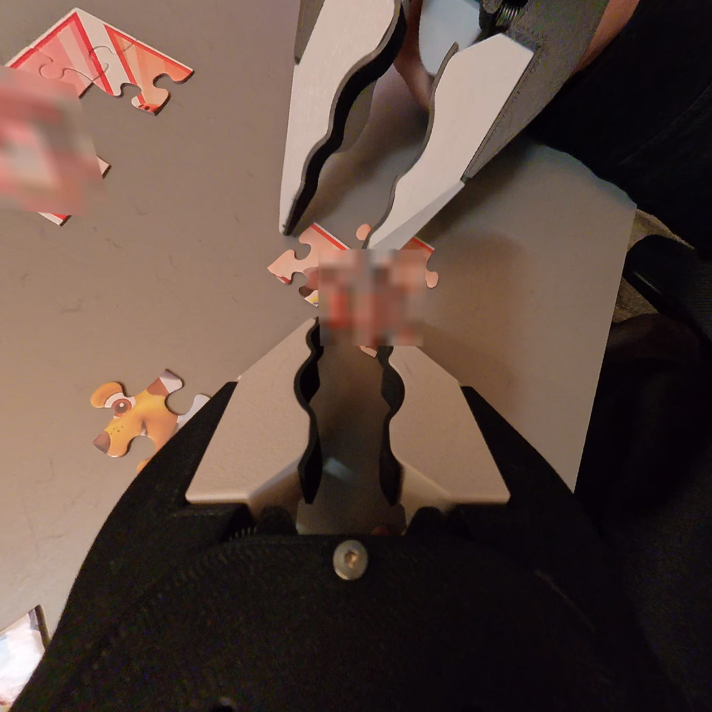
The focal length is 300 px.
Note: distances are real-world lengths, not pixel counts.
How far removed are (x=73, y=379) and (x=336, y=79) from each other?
16.0cm

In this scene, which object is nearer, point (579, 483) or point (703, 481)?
point (703, 481)

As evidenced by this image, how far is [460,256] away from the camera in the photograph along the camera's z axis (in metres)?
0.182

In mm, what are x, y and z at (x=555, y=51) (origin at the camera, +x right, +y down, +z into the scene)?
(65, -99, 97)

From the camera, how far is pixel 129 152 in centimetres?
15.2

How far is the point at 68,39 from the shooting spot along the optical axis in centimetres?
15.8

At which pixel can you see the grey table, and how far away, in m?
(173,289), 0.142 m

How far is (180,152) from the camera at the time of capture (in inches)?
6.22

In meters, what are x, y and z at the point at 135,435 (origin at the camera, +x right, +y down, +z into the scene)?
(-0.092, 0.033, 0.125)

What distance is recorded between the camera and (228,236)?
0.154 meters

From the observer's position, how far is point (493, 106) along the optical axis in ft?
0.347

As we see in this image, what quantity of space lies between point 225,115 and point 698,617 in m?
0.328

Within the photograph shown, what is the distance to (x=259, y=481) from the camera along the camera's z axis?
2.61 inches

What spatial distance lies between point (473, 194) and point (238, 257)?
15.4 centimetres

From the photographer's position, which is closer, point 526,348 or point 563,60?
point 563,60

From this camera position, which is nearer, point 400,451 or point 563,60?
point 400,451

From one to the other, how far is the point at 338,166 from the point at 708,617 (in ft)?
0.898

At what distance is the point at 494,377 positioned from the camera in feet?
0.552
